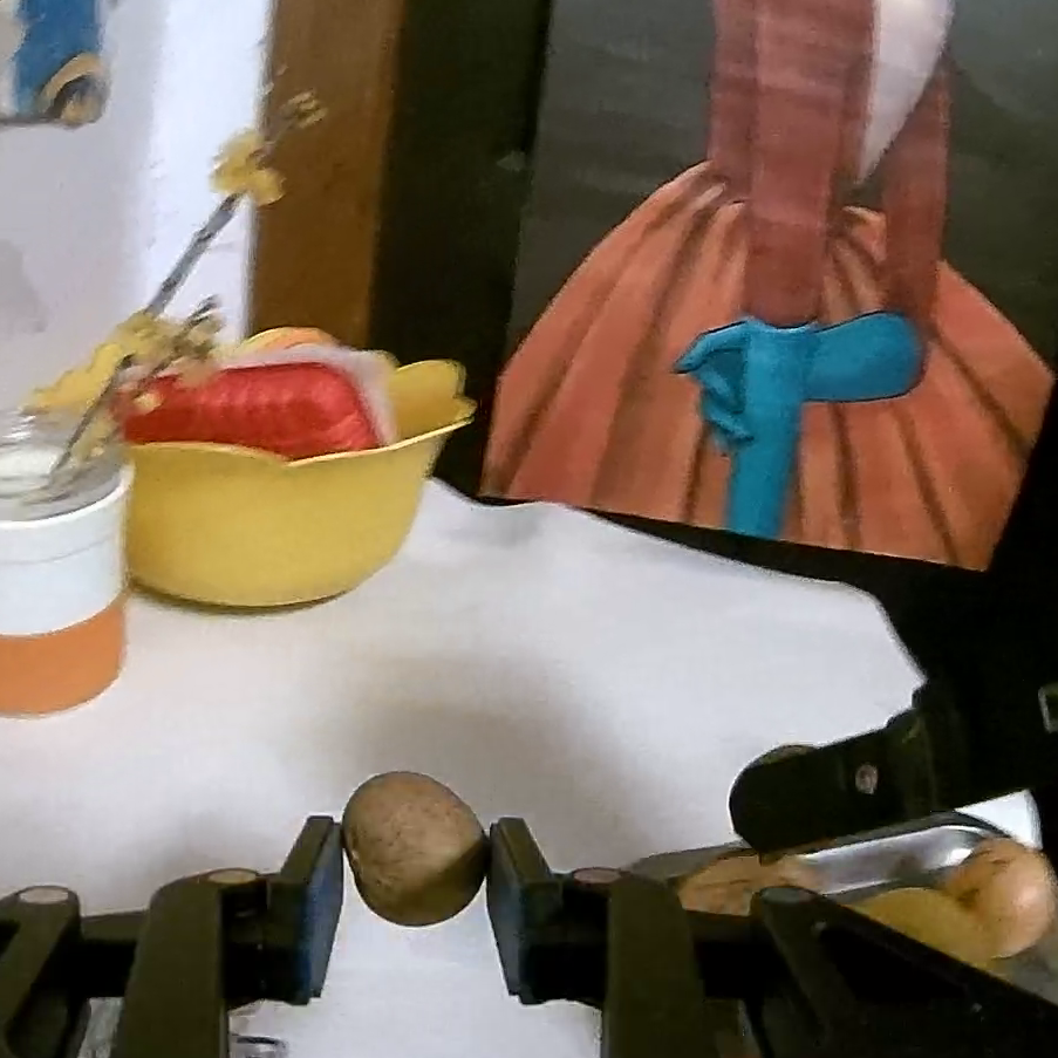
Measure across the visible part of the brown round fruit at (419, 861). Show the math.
Real span ≈ 2.9 cm
Endpoints: (393, 772), (438, 921)
Span in the image = √((438 − 393)² + (921 − 772)²) = 156 px
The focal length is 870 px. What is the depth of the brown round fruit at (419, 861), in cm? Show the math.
Depth = focal length × real span / span in the image = 870 × 2.9 / 156 = 16.2 cm
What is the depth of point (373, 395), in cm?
38.0
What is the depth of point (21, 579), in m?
0.295
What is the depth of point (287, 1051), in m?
0.223
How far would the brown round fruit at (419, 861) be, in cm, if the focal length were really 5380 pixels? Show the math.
Depth = focal length × real span / span in the image = 5380 × 2.9 / 156 = 100.0 cm
